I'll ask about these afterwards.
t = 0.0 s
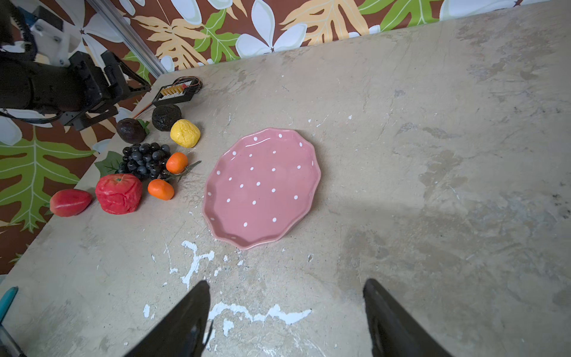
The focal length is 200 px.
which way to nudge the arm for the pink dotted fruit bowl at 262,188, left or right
left
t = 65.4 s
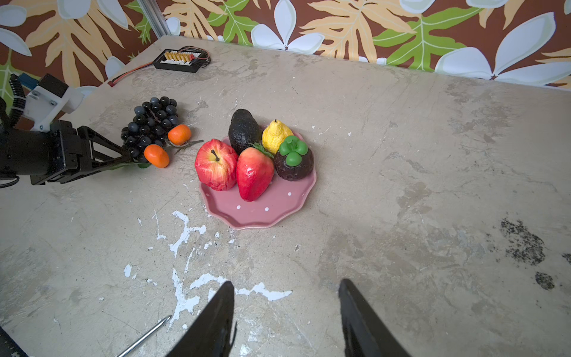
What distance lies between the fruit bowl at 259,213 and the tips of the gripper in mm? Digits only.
223
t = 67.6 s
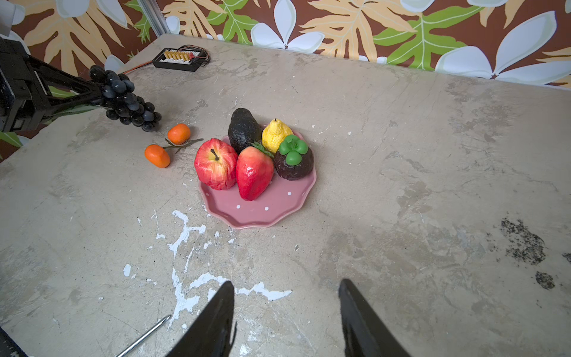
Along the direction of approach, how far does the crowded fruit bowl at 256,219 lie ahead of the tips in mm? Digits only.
187
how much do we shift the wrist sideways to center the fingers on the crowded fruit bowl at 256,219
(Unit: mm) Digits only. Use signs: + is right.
-41
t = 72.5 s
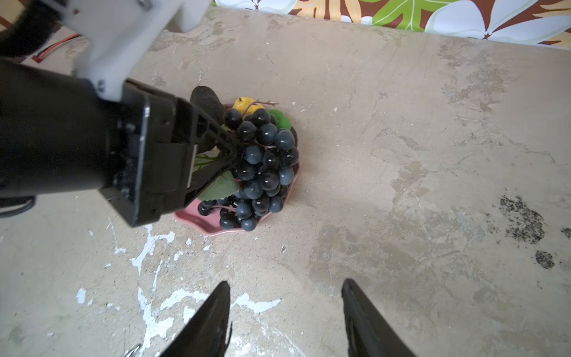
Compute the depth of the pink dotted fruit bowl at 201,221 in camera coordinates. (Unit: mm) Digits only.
258
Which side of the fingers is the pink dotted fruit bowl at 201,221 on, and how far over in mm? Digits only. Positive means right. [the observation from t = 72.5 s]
-105
